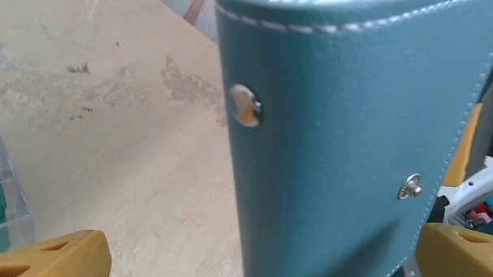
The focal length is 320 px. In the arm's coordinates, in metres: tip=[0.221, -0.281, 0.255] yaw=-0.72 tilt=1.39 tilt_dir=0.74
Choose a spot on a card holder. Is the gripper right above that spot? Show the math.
Card holder: at (341, 151)
Where the gripper would land: (259, 240)
Error right in the image: about -0.011 m (measured parallel to the ground, though from here the point appears right of the landing spot)
Error up in the image: about -0.013 m (measured parallel to the ground, though from here the point appears above the landing spot)
Image right, in the arm's axes = (cos(yaw), sin(yaw)) = (cos(-0.72), sin(-0.72)) = (0.752, -0.659)
Image up, in the arm's axes = (-sin(yaw), cos(yaw)) = (0.659, 0.752)
Move = error right * image right + error up * image up = -0.011 * (0.752, -0.659) + (-0.013) * (0.659, 0.752) = (-0.017, -0.003) m
New position = tip + move = (0.221, -0.281) + (-0.017, -0.003) = (0.204, -0.284) m
Distance to move = sqrt((-0.017)^2 + (-0.003)^2) = 0.017 m
Lined up (within 0.02 m)? 0.017 < 0.02, so yes
